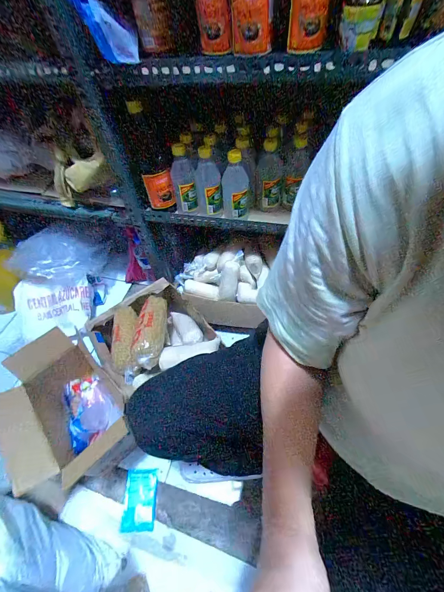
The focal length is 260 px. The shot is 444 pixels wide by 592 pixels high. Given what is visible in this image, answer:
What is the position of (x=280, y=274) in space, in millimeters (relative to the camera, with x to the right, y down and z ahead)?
(63, -23, 282)

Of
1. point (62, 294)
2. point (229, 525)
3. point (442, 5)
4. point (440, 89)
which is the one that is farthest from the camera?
point (62, 294)

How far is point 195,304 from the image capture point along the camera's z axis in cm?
83.8

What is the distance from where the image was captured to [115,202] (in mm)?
757

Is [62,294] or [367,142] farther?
[62,294]

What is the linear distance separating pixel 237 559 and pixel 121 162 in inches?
37.96

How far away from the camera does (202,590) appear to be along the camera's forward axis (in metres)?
0.580

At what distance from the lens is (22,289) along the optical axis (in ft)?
3.105

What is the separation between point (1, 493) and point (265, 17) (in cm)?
98.1

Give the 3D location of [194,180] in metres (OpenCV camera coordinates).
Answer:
(-0.067, -0.283, 0.643)

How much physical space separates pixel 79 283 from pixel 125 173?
0.485 metres

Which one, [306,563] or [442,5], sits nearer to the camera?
[306,563]

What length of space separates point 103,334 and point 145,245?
0.304m

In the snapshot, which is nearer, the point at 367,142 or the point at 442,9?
the point at 367,142

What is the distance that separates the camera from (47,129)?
1.981 feet

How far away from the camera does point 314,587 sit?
0.208 metres

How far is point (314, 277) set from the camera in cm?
20.6

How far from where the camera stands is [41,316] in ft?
3.129

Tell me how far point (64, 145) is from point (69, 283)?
47.1cm

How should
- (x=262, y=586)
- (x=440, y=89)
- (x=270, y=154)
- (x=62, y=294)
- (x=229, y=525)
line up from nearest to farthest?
(x=440, y=89) → (x=262, y=586) → (x=270, y=154) → (x=229, y=525) → (x=62, y=294)

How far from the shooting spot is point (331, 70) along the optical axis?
0.402 m

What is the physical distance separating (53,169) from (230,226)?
526mm

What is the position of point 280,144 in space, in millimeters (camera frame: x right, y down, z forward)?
(122, -315, 550)
